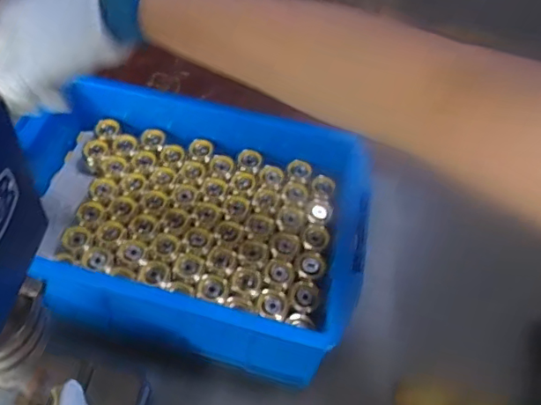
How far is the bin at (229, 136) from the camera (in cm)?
53.2
